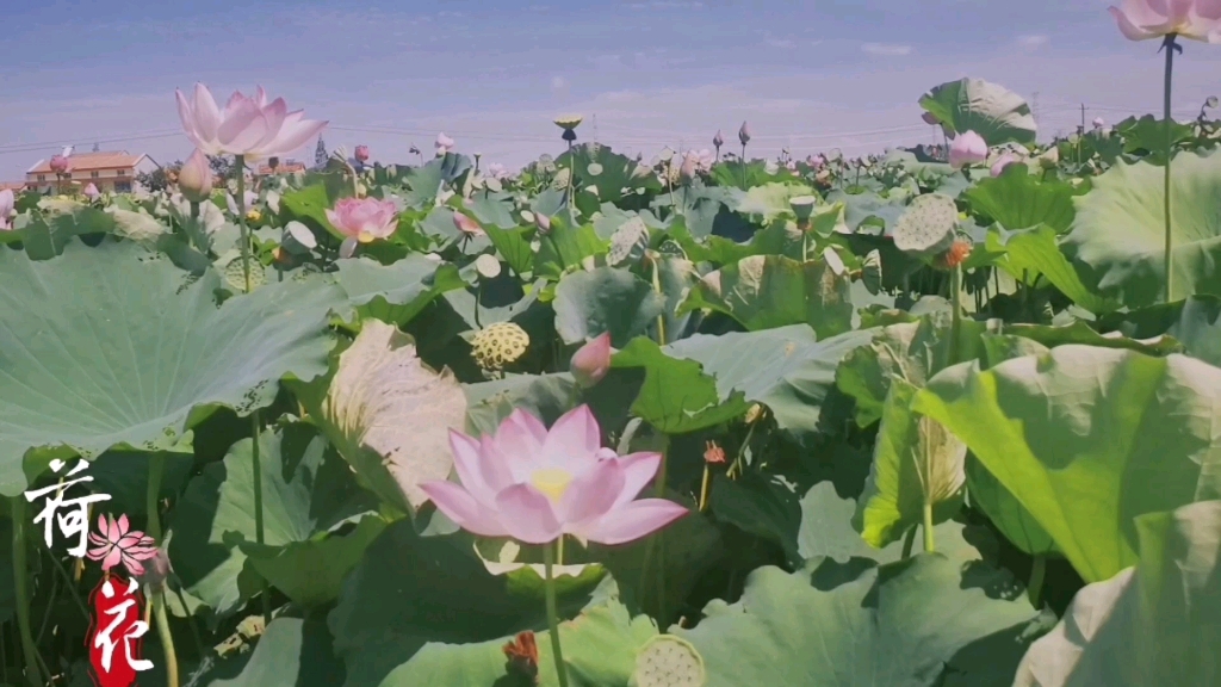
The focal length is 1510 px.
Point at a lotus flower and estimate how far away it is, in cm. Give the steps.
Pixel: (550, 484)
Opposite edges: (420, 484), (687, 511)
Apparent span = √((687 - 420)² + (511 - 484)²) = 268 px
Physical span ≈ 23.1 cm
Depth = focal length · physical span / apparent span = 1510 · 23.1 / 268 = 130.2 cm
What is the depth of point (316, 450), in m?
1.900
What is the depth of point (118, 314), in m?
1.974
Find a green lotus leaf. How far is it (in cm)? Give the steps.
Pixel: (865, 627)
Opposite edges: (679, 635), (1035, 616)
Apparent span = √((1035 - 679)² + (635 - 616)²) = 357 px
Physical span ≈ 33.9 cm
Depth = focal length · physical span / apparent span = 1510 · 33.9 / 357 = 143.4 cm
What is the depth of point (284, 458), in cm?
191.2
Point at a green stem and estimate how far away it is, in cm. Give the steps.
Pixel: (1170, 143)
Opposite edges: (1167, 36), (1167, 302)
Apparent span = 302 - 36 = 266 px
Physical span ≈ 36.6 cm
Depth = focal length · physical span / apparent span = 1510 · 36.6 / 266 = 207.8 cm
